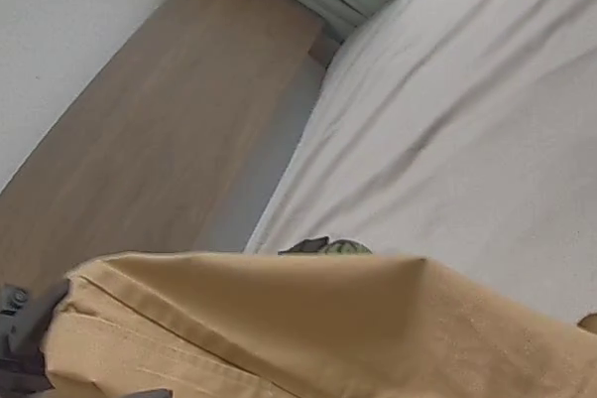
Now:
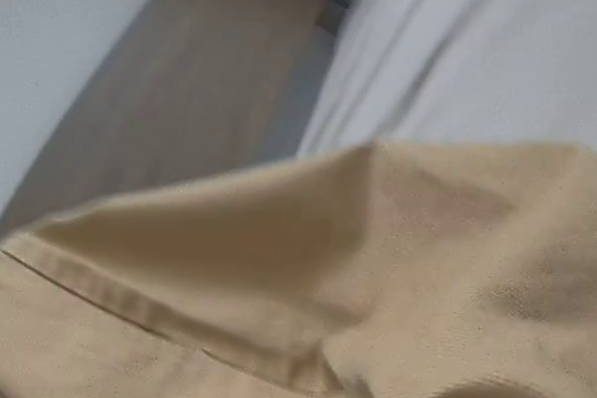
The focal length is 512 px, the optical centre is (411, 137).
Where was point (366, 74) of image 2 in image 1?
[359, 123]
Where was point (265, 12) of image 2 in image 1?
[262, 38]
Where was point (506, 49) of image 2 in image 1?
[501, 145]
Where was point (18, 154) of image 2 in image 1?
[13, 144]
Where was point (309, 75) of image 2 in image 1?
[296, 105]
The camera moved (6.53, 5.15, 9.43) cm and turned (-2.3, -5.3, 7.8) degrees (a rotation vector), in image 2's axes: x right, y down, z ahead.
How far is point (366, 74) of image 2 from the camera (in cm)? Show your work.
Match in image 1: (359, 123)
Lens distortion: small
With the camera's turn undone = (359, 123) rotated by (2.3, 5.3, -7.8) degrees = (404, 107)
Shift in x = 404 - 366 = 38 px
Pixels from centre = 404 - 411 = -7 px
Depth = (focal length × move right - pixels from centre × move ahead) / shift = (512 × 6.53 - (-7) × 9.43) / 38 = (3343.36 - (-66.01)) / 38 = 3409.37 / 38 = 89.7 cm
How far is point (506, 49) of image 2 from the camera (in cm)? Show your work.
Match in image 1: (501, 145)
Lens distortion: small
With the camera's turn undone = (501, 145) rotated by (2.3, 5.3, -7.8) degrees = (550, 109)
Shift in y = 109 - 49 = 60 px
Pixels from centre = 109 - 137 = -28 px
Depth = (focal length × move down - pixels from centre × move ahead) / shift = (512 × 5.15 - (-28) × 9.43) / 60 = (2636.8 - (-264.04)) / 60 = 2900.84 / 60 = 48.3 cm
